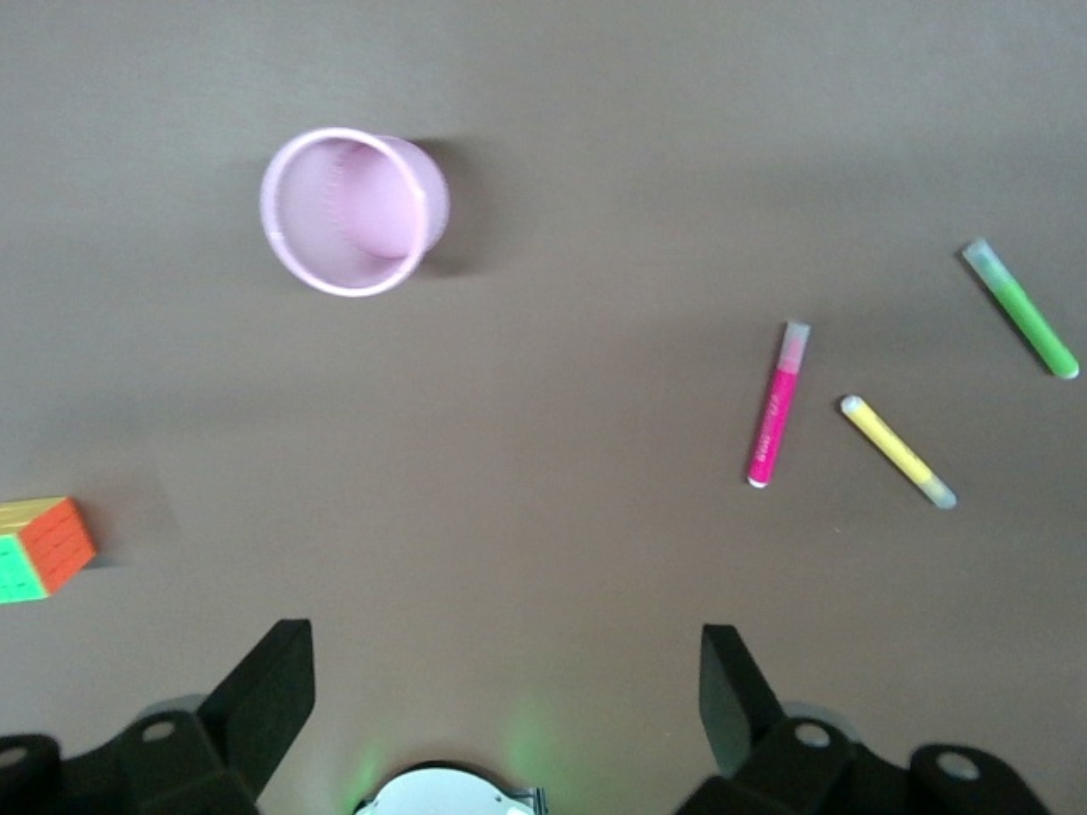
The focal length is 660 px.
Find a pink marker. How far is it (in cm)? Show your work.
Position in the image: (783, 386)
Endpoints: (756, 486), (799, 323)
Apparent span = sqrt((799 - 756)**2 + (486 - 323)**2) = 169 px
Real span ~ 13.0 cm
Distance = focal length * real span / apparent span = 660 * 13.0 / 169 = 50.8 cm
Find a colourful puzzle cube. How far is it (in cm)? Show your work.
Position in the image: (46, 547)
Endpoints: (47, 498), (47, 595)
Apparent span = 595 - 498 = 97 px
Real span ~ 7.7 cm
Distance = focal length * real span / apparent span = 660 * 7.7 / 97 = 52.4 cm
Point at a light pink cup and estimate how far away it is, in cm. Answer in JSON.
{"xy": [352, 199], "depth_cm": 44.5}
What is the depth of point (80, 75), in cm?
42.3
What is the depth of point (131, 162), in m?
0.443
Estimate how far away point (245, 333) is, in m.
0.488
